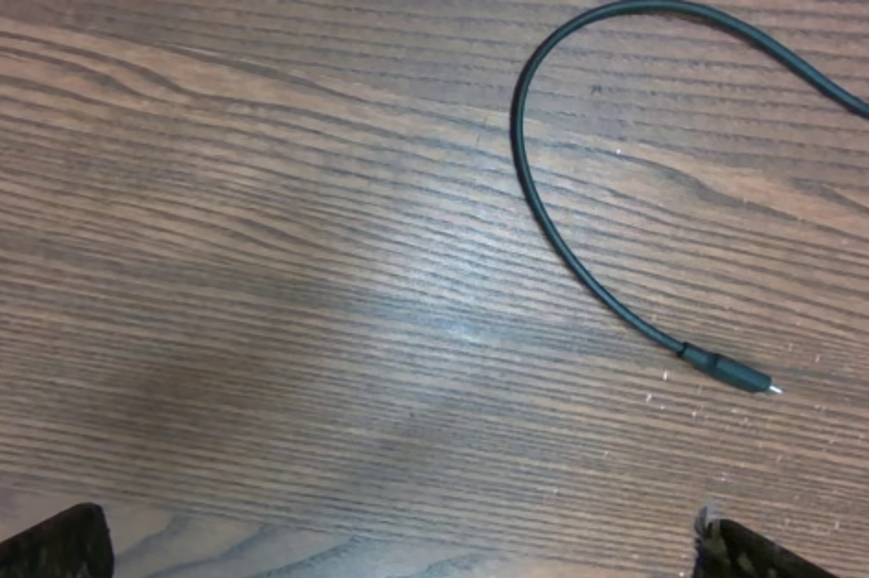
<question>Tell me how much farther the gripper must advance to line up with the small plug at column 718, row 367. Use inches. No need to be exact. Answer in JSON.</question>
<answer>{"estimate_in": 5}</answer>
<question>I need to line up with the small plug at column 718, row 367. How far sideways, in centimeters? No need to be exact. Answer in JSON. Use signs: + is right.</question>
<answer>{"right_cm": 12}</answer>
